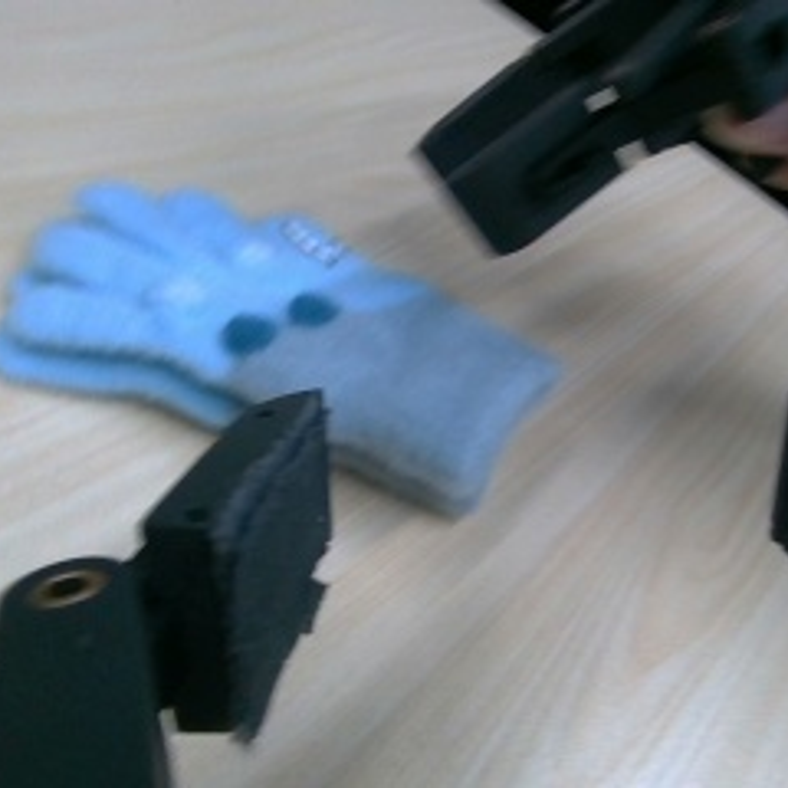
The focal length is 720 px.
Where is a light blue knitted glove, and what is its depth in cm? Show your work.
Position in the image: (188, 310)
Edges: (34, 260), (527, 412)
Size in pixels = √((527 − 34)² + (412 − 260)²) = 516 px
True size ≈ 13.3 cm
Distance from the camera = focal length × true size ÷ size in pixels = 720 × 13.3 ÷ 516 = 18.6 cm
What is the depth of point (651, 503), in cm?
22.2
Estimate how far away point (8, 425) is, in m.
0.157
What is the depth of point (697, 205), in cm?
40.2
